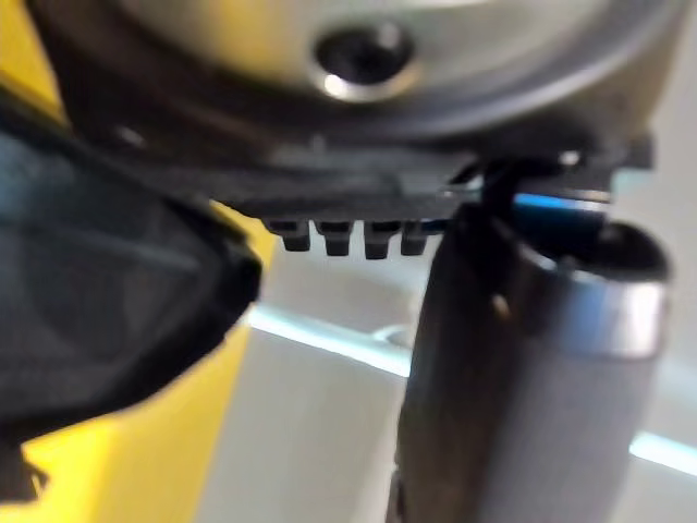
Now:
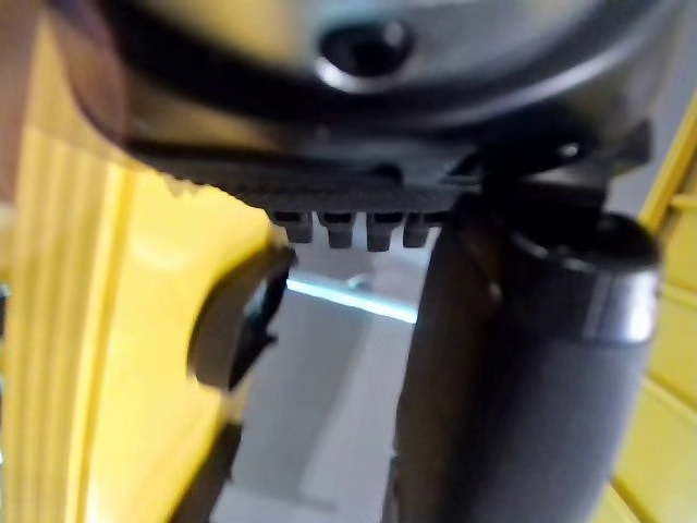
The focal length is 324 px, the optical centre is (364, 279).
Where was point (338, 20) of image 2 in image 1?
moved
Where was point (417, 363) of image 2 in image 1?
on the gripper
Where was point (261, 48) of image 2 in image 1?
moved
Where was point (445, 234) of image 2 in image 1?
on the gripper
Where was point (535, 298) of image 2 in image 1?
on the gripper
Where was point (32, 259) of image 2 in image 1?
out of view
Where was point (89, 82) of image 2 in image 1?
moved
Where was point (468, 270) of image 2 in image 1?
on the gripper
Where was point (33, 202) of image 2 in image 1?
out of view
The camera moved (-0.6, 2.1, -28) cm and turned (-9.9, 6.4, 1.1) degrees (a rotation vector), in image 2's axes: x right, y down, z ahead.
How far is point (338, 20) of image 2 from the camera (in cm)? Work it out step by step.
Same point in image 1: it moved, so can't triangulate
Estimated depth ≈ 3.7 cm
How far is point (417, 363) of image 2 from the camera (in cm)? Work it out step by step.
Same point in image 1: it moves with the camera, so can't triangulate
Estimated depth ≈ 6.8 cm
